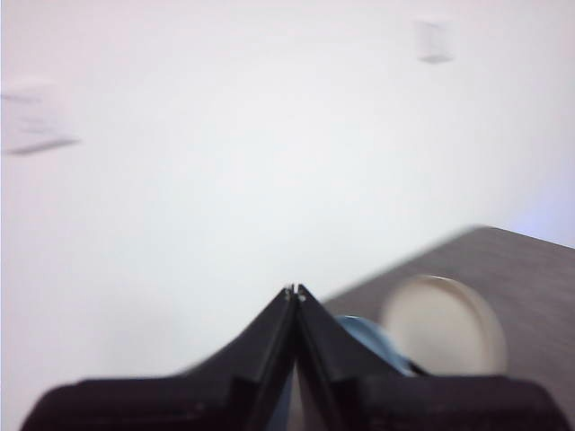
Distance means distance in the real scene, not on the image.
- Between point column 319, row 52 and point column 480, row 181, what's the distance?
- about 22.8 inches
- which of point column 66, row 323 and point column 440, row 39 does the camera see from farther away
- point column 440, row 39
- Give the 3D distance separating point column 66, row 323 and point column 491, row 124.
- about 41.3 inches
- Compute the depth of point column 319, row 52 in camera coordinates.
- about 31.5 inches
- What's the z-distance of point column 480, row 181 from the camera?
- about 42.9 inches
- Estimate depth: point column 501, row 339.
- about 29.4 inches
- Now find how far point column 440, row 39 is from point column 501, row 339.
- about 25.6 inches
